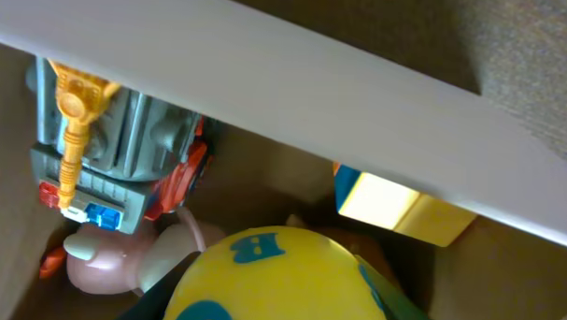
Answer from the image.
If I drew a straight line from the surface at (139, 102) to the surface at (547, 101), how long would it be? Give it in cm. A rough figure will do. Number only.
18

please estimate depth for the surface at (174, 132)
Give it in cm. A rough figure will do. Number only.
10

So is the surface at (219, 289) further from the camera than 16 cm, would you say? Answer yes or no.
No

